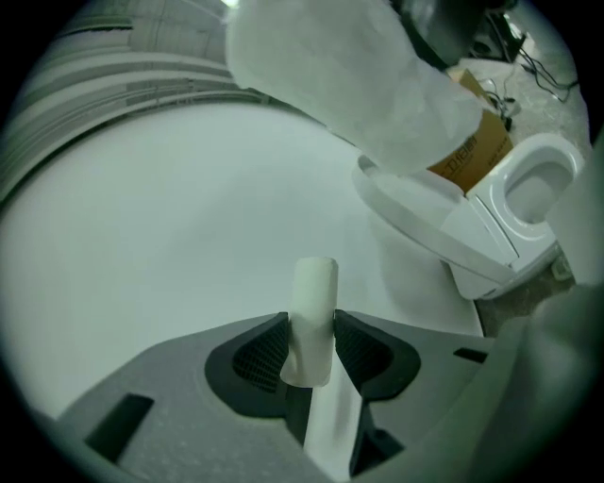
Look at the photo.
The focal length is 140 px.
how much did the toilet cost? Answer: can't tell from the photo
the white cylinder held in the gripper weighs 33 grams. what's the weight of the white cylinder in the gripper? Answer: 33 grams
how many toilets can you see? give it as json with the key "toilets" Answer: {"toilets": 1}
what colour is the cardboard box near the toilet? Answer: brown
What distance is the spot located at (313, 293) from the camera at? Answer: roughly 11.5cm
